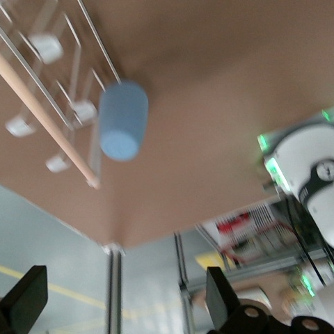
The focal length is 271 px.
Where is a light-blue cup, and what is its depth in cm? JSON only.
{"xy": [123, 120], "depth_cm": 36.5}
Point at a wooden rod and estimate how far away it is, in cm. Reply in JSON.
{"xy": [26, 99], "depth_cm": 20.3}
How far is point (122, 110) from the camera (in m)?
0.38
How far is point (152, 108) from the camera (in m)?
0.51
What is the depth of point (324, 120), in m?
0.54
